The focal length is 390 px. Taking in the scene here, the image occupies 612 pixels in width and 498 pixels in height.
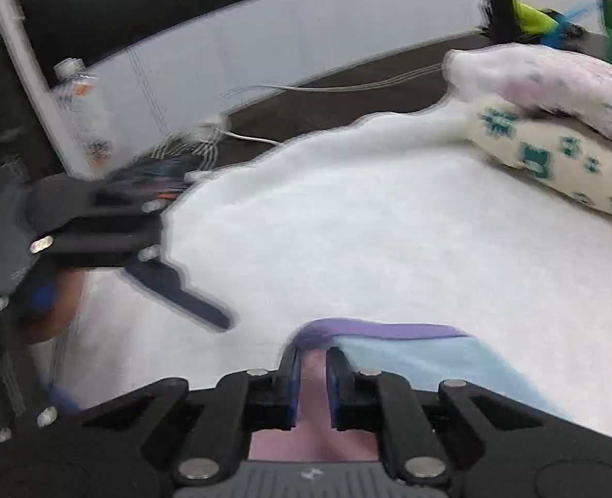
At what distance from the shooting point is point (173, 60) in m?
1.623

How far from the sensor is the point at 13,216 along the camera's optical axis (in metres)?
0.166

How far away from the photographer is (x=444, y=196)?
303 mm

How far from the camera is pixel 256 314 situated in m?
0.240

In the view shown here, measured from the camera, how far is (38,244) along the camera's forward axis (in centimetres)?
16.6

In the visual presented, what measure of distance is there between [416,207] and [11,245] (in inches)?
11.05

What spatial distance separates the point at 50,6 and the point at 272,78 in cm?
120.2

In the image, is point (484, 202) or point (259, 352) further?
point (484, 202)

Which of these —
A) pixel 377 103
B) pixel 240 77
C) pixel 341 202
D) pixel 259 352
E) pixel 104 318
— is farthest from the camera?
pixel 240 77

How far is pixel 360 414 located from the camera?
0.291 feet

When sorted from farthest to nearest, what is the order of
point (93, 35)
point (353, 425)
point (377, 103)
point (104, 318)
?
point (93, 35)
point (377, 103)
point (104, 318)
point (353, 425)

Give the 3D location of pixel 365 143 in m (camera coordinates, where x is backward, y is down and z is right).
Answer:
(-0.382, -0.107, 0.060)

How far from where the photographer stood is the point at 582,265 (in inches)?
8.31

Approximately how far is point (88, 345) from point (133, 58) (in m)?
1.734

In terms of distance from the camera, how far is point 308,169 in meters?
0.383

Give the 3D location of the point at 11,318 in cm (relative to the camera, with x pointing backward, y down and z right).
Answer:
(-14.4, 3.2, -14.1)

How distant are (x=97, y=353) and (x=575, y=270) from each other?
1.074 ft

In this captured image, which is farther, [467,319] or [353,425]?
[467,319]

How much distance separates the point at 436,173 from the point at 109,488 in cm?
34.2

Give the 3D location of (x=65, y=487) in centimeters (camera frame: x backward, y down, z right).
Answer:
(-4.3, 3.6, -3.7)

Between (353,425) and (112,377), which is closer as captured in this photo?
(353,425)

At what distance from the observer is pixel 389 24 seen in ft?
6.310

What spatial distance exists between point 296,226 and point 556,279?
197 millimetres
